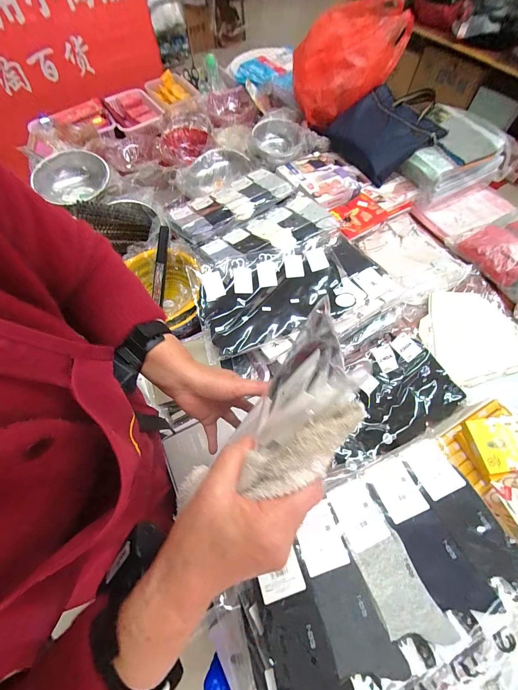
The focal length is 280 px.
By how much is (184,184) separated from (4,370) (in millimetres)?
1147

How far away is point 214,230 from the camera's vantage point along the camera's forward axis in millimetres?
859

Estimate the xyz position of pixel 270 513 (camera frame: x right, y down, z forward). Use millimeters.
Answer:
(7, 115, 193)

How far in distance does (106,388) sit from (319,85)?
4.347 feet

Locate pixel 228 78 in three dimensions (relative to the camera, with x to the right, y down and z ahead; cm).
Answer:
(-16.9, -143.3, 150.1)

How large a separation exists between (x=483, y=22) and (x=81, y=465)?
9.147 ft

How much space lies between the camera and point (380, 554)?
0.458 meters

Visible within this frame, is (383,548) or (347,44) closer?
(383,548)

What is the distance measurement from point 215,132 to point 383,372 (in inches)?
49.81

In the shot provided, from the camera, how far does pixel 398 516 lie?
48.3cm

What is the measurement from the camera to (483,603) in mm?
432

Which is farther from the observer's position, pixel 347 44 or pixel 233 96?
pixel 233 96

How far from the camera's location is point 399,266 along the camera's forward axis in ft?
3.214

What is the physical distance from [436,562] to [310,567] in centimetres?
19.8

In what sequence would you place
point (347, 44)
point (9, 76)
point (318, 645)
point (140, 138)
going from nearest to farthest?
point (318, 645) → point (347, 44) → point (140, 138) → point (9, 76)

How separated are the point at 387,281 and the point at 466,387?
1.188ft

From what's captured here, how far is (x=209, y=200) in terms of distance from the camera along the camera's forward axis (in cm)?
92.9

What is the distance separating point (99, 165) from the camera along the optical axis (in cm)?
103.0

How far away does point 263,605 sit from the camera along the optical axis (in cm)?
44.1

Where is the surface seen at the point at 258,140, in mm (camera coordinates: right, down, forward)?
(-5, -819, 1122)

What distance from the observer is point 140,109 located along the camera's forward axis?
1.500m

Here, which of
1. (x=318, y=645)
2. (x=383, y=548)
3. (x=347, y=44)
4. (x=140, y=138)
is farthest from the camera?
(x=140, y=138)

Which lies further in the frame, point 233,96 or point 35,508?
point 233,96
